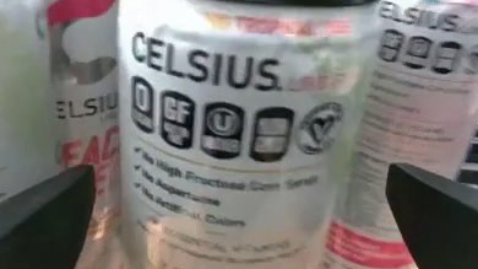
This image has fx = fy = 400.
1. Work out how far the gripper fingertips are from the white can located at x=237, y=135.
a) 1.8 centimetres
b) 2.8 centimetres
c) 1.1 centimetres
b
